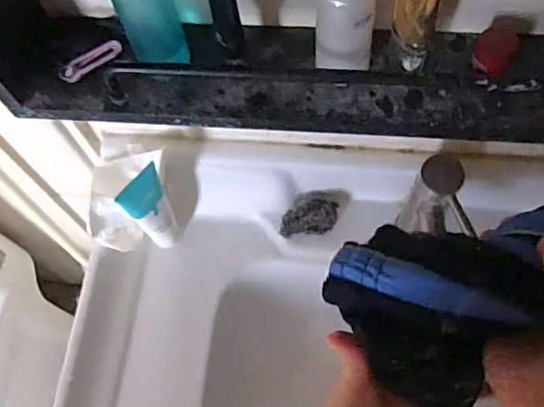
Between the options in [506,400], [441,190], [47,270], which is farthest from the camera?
[47,270]

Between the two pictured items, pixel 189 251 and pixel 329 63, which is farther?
pixel 189 251

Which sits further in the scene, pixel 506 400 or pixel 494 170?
pixel 494 170

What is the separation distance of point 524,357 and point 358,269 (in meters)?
0.110

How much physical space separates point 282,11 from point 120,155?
0.330 m

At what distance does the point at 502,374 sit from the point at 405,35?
25.5 centimetres

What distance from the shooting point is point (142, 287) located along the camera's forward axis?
2.424 feet

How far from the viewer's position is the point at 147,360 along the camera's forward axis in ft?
2.324

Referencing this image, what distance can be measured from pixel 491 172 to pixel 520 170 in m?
0.034

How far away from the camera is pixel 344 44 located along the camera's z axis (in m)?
0.433

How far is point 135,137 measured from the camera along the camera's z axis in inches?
29.25

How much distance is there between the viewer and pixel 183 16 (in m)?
0.511

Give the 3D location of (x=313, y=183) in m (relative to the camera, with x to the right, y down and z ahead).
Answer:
(0.054, -0.027, 0.750)

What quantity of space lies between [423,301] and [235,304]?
16.02 inches

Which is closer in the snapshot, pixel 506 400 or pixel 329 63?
pixel 506 400

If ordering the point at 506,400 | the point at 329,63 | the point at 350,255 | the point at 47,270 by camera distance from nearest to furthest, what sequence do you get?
1. the point at 506,400
2. the point at 350,255
3. the point at 329,63
4. the point at 47,270

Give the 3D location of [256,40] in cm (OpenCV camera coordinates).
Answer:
(-1.4, -14.3, 50.2)

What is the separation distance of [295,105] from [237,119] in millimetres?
49

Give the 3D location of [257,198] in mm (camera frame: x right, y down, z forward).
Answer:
(-20, -6, 752)

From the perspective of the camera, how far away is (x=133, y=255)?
737mm

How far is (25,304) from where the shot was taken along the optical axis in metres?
1.178

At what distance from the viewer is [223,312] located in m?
0.727

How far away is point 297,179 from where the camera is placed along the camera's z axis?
29.51 inches
